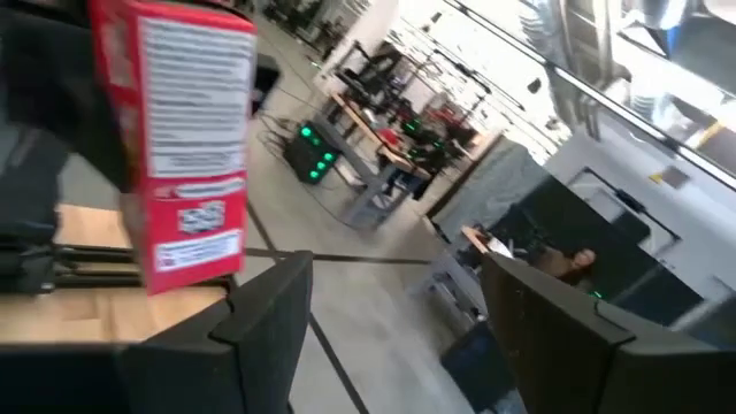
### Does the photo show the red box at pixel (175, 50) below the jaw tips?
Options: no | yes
no

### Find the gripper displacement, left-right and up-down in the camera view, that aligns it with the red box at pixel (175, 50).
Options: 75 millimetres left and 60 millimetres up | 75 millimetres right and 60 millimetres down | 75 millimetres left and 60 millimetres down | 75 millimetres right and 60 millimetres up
75 millimetres left and 60 millimetres up

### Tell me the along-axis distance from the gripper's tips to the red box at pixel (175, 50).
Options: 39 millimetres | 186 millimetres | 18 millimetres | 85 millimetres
39 millimetres

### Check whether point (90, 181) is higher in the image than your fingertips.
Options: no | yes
yes

